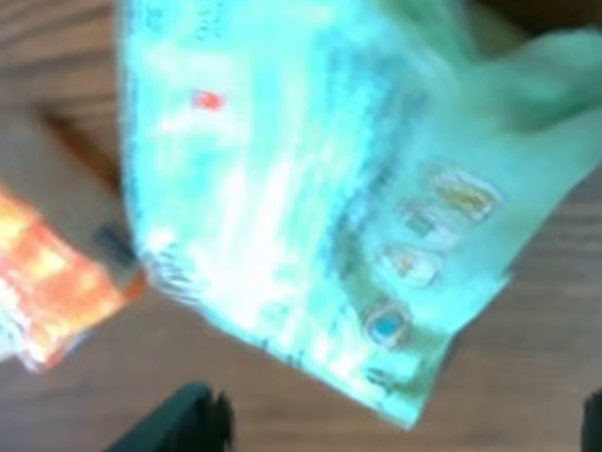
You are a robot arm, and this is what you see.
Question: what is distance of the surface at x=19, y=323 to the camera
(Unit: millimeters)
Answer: 207 mm

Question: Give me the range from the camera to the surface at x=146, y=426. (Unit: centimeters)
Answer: 8.3 cm

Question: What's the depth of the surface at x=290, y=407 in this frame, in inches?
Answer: 8.6 in

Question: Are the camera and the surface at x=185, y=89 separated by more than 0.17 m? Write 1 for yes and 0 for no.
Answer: 0

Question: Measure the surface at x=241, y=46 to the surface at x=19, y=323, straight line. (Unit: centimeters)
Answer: 13.7 cm

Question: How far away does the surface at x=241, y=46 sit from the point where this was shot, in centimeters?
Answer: 10.2 cm

